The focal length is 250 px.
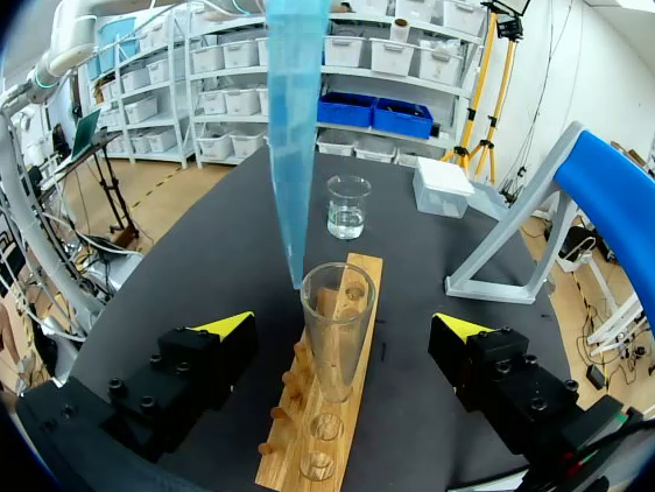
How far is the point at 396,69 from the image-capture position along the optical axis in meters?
1.219

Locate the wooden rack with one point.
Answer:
(314, 449)

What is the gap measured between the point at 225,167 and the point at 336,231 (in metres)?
2.206

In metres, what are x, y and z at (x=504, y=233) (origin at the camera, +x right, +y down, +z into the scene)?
(0.201, -0.011, 0.229)

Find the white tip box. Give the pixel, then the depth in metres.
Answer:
(444, 187), 0.408 metres

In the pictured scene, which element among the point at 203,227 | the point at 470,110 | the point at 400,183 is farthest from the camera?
the point at 470,110

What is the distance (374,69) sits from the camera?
1271 mm

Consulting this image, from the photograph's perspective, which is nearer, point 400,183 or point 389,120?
point 400,183

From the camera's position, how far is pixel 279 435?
6.77 inches

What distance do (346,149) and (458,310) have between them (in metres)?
1.730

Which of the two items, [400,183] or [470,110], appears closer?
[400,183]

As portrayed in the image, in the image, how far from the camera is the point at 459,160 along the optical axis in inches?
57.11

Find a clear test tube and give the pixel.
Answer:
(337, 344)

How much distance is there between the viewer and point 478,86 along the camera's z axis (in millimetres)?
1073

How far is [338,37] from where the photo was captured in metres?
1.194

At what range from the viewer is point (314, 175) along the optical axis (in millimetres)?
545

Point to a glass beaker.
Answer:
[349,205]

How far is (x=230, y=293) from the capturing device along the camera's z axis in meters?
0.306

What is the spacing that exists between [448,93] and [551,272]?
5.737 feet

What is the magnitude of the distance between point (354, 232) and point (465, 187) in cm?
24.2

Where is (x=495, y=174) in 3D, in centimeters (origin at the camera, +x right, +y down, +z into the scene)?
(167.7, -69.9, 196.3)
